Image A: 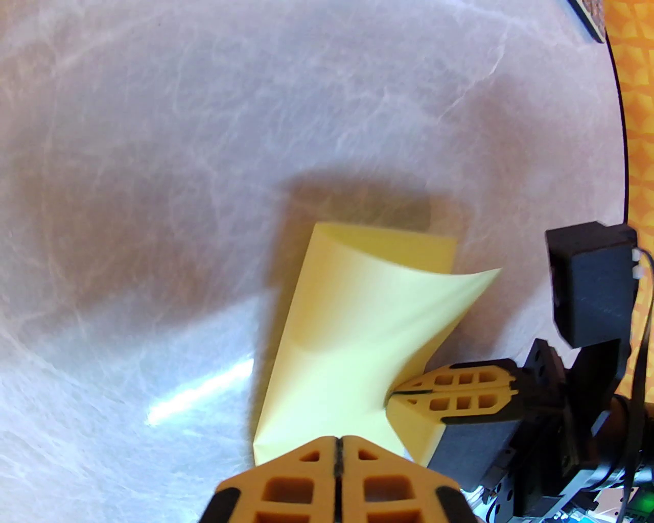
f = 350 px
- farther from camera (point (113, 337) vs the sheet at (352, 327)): the sheet at (352, 327)
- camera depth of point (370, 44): 0.11 meters
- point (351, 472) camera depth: 0.07 meters
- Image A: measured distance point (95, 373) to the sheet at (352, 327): 0.10 meters
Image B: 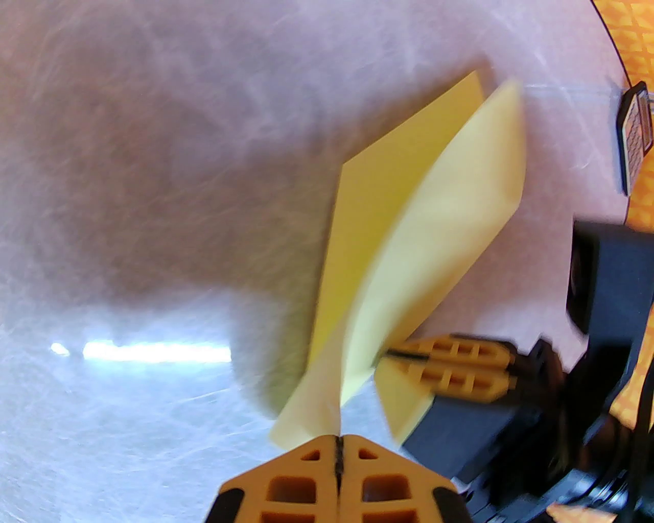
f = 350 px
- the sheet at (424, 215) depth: 0.16 meters
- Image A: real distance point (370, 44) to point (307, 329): 0.12 meters
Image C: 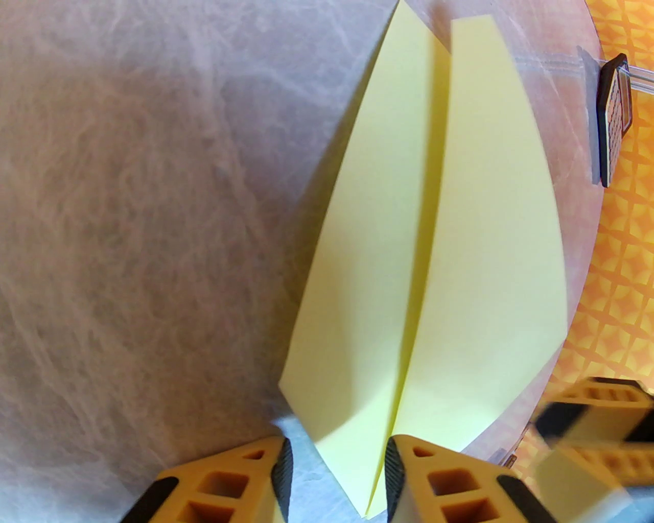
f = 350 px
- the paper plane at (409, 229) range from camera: 0.09 meters
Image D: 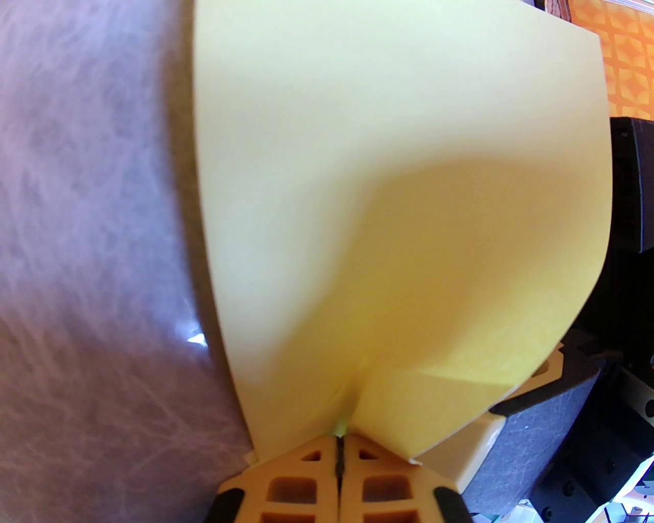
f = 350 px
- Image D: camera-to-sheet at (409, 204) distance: 0.07 meters
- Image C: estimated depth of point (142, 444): 0.06 meters
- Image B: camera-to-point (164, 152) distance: 0.10 meters
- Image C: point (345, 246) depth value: 0.08 meters
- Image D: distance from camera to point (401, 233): 0.07 meters
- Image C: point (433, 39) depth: 0.08 meters
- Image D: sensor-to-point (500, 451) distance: 0.07 meters
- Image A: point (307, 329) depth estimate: 0.13 meters
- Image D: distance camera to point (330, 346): 0.07 meters
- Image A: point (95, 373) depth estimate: 0.10 meters
